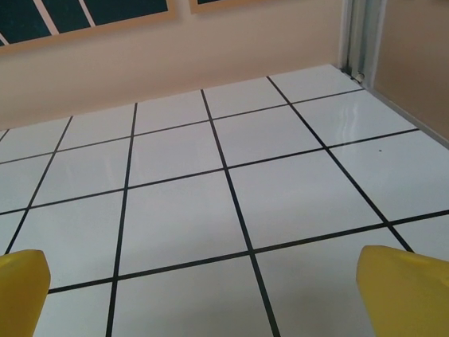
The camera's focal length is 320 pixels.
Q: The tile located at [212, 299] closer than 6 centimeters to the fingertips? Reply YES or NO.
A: NO.
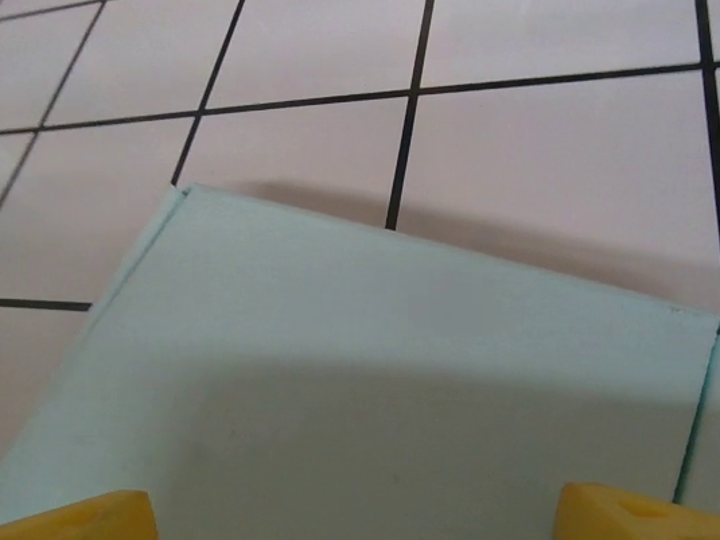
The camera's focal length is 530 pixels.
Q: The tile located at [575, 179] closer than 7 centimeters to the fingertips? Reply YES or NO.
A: NO.
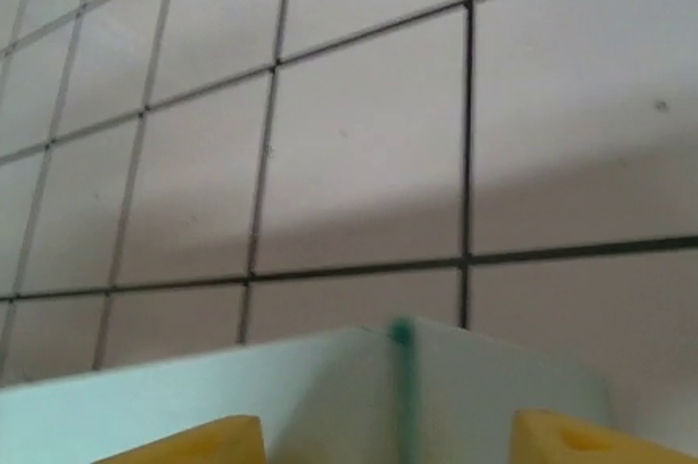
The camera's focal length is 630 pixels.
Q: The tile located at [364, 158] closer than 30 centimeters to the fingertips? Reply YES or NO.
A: YES.
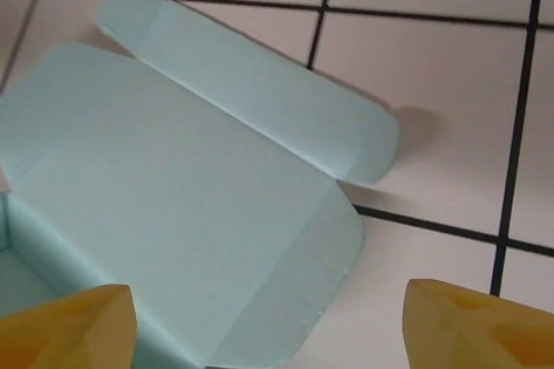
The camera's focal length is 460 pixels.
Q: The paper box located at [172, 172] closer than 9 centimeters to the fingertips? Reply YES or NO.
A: NO.
